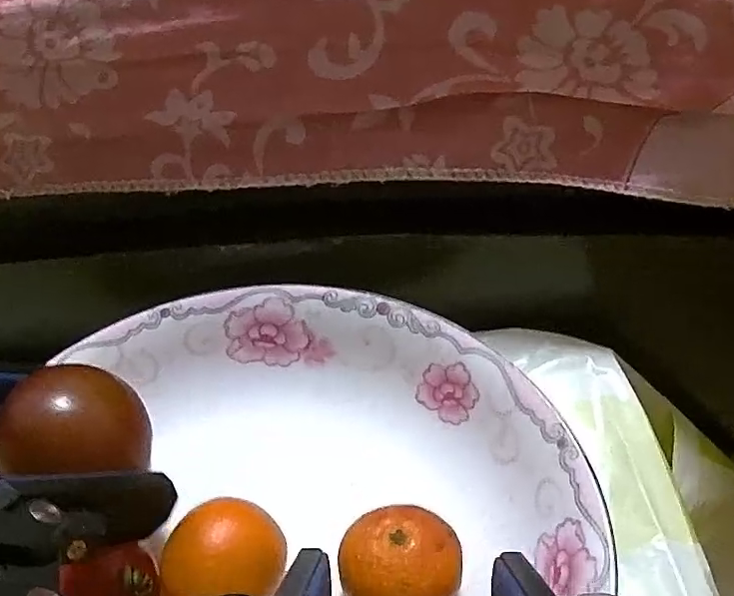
1. Which is closest to the camera between the point at column 585, row 506 and the point at column 170, row 303? Use a full sentence.
Of the point at column 170, row 303 and the point at column 585, row 506, the one nearer the lens is the point at column 585, row 506.
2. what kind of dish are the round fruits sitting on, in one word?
plate
3. Work out how far the point at column 437, row 12 is from the camera's viewpoint. Use a full sentence.
In this image, the depth of the point at column 437, row 12 is roughly 20.4 cm.
4. Guess how far the point at column 568, row 123 is from the lens. Use a full sentence.
From the viewpoint of this photo, the point at column 568, row 123 is 21.8 cm away.
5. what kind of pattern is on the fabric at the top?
it has pale flowers and curling scrolls on a reddish-pink background.
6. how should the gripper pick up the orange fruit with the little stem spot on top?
close gently on both sides of it so the peel doesn't get squashed, then lift it straight up.
7. From where the camera is, is the point at column 665, row 16 the more distant one compared to the firm mandarin at column 398, row 565? True or false?
true
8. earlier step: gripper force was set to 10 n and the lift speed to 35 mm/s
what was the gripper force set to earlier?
10 n
